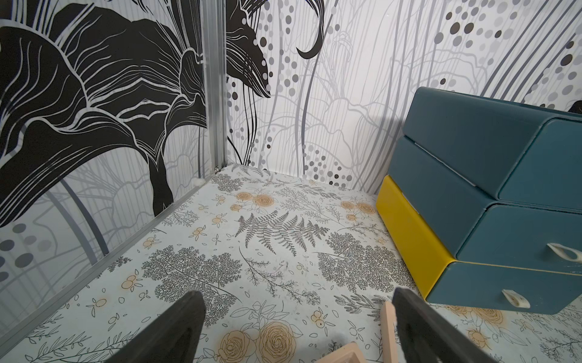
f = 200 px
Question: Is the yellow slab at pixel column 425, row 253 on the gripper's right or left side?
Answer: right

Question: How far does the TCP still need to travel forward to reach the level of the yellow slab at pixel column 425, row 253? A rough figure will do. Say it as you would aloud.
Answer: fourteen centimetres

